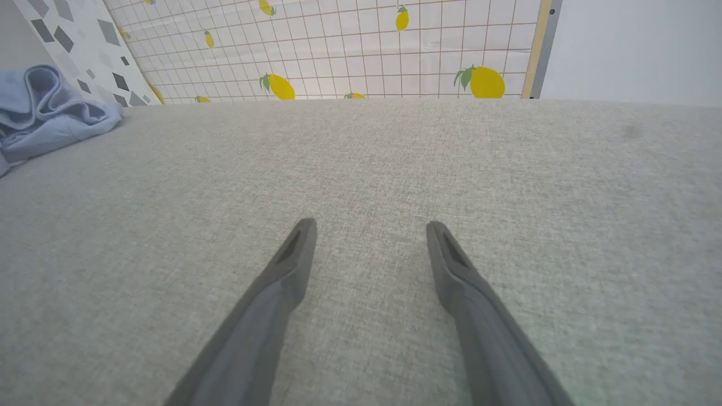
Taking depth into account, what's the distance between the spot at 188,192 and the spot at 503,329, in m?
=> About 0.173 meters apart.
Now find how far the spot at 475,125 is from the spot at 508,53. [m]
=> Looks like 0.570 meters.
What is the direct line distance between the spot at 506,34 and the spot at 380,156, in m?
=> 0.621 meters
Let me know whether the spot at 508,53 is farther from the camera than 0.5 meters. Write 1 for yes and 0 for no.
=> 1
